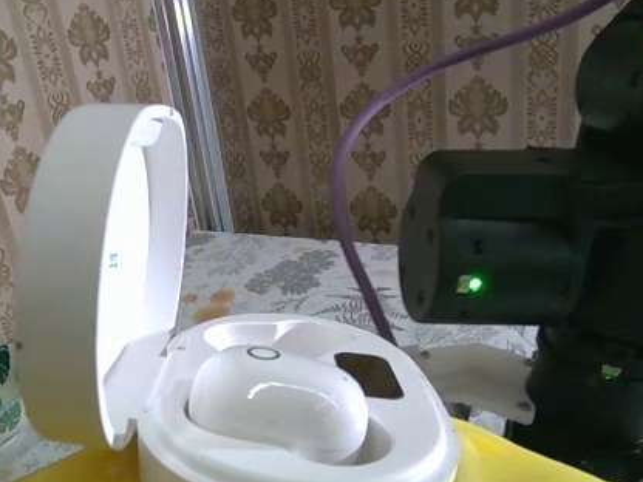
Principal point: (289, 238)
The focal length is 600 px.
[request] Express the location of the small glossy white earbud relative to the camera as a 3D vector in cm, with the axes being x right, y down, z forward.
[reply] (0.1, 2.1, 7.8)
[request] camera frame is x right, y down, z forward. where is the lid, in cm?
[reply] (-2.3, 0.3, 7.4)
